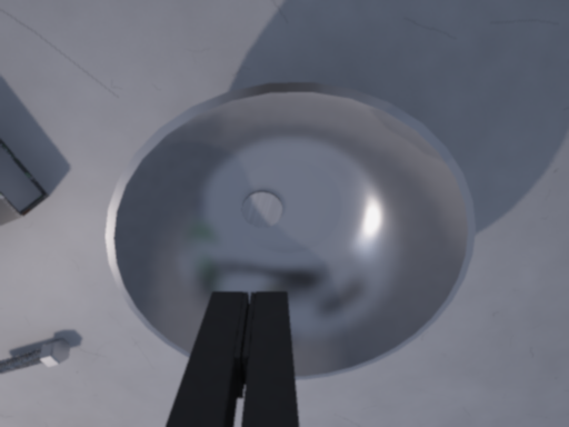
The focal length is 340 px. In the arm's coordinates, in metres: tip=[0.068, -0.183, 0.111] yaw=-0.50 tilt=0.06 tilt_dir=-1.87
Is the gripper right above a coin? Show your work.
Coin: pixel (262, 209)
Spot straight below the gripper: (261, 187)
Error right in the image ≈ 0.000 m
Error up in the image ≈ -0.013 m
Image right, in the arm's axes = (cos(yaw), sin(yaw)) = (cos(-0.50), sin(-0.50)) = (0.878, -0.479)
Image up, in the arm's axes = (-sin(yaw), cos(yaw)) = (0.479, 0.878)
Move = error right × image right + error up × image up = 0.000 × (0.878, -0.479) + (-0.013) × (0.479, 0.878) = (-0.006, -0.011) m
New position = tip + move = (0.068, -0.183) + (-0.006, -0.011) = (0.062, -0.194) m
Length of the move = √((-0.006)² + (-0.011)²) = 0.013 m
Lined up (within 0.02 m)? 0.013 < 0.02, so yes
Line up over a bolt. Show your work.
Bolt: pixel (46, 355)
Spot straight below the gripper: (261, 187)
Error right in the image ≈ -0.152 m
Error up in the image ≈ -0.122 m
Image right, in the arm's axes = (cos(yaw), sin(yaw)) = (cos(-0.50), sin(-0.50)) = (0.878, -0.479)
Image up, in the arm's axes = (-sin(yaw), cos(yaw)) = (0.479, 0.878)
Move = error right × image right + error up × image up = -0.152 × (0.878, -0.479) + (-0.122) × (0.479, 0.878) = (-0.192, -0.034) m
New position = tip + move = (0.068, -0.183) + (-0.192, -0.034) = (-0.124, -0.217) m
Length of the move = √((-0.192)² + (-0.034)²) = 0.195 m
Lined up before the move (within 0.02 m)? 0.195 ≥ 0.02, so no
